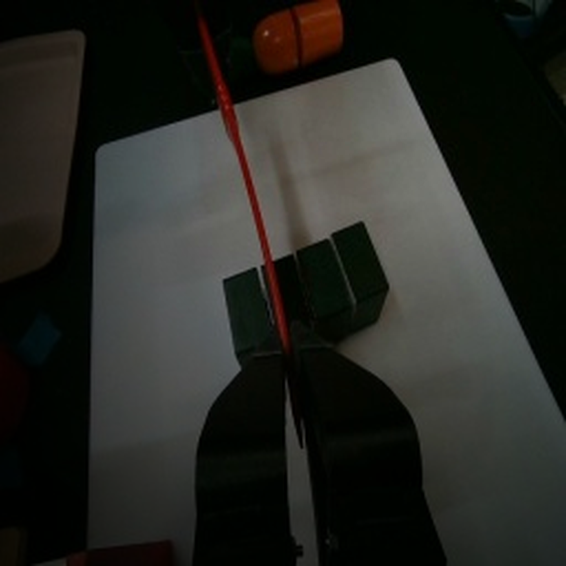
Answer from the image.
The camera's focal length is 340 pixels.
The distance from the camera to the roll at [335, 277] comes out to 17.3 centimeters.
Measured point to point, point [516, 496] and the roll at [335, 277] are 11.3 centimeters apart.
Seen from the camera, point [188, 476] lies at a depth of 17.2 centimeters.
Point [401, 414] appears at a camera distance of 7.8 centimeters.
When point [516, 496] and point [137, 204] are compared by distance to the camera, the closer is point [516, 496].
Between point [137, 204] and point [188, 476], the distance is 14.6 centimeters.
